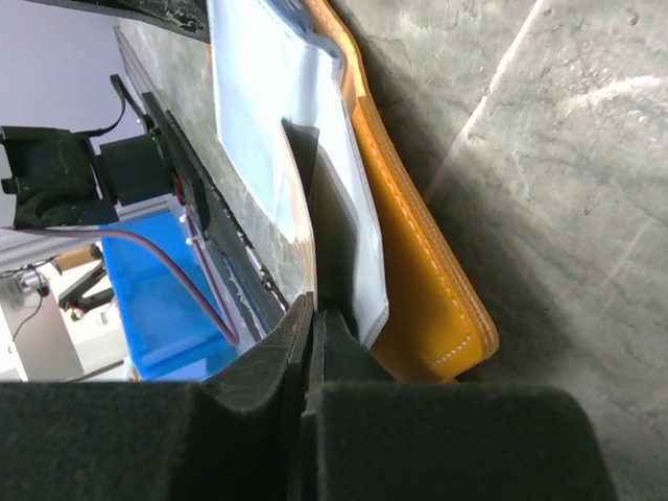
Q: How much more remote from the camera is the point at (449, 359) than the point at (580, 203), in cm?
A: 2.7 cm.
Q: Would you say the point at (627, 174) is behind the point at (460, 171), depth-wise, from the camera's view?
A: No.
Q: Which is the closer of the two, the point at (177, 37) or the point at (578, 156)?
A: The point at (578, 156).
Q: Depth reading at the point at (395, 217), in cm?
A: 9.7 cm.
